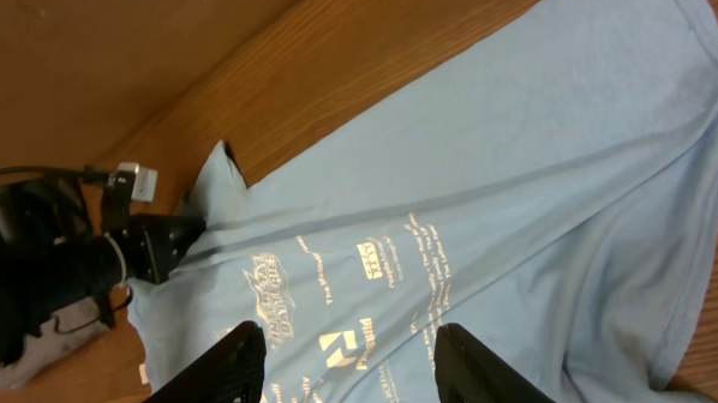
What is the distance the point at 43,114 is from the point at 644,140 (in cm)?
64.8

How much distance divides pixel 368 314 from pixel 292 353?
0.108 meters

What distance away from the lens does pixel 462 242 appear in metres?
0.362

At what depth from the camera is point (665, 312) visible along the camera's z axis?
11.49 inches

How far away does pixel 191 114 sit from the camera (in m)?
0.540

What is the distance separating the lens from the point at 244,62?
1.643ft

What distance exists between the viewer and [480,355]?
0.242 feet

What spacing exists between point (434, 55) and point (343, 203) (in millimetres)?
176

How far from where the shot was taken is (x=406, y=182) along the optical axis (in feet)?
1.282

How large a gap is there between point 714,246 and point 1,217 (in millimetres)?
555

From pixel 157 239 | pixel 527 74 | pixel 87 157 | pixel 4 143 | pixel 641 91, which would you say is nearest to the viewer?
pixel 641 91

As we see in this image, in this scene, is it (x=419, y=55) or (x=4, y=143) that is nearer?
(x=419, y=55)

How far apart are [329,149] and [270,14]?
0.635 feet

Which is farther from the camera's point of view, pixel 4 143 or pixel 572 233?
pixel 4 143

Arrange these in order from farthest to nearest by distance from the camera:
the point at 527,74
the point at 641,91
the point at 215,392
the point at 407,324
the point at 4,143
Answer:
the point at 4,143, the point at 407,324, the point at 527,74, the point at 641,91, the point at 215,392

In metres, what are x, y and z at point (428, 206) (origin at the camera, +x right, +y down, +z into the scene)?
(0.066, 0.005, 0.379)

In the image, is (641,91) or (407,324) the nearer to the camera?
(641,91)

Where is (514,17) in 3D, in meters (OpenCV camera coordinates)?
(0.141, -0.167, 0.354)

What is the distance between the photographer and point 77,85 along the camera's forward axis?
456mm

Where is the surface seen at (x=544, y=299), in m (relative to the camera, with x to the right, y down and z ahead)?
(0.155, 0.082, 0.329)

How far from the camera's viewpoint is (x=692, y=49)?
296mm

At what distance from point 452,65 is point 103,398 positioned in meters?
0.687

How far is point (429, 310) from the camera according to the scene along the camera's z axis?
14.62 inches
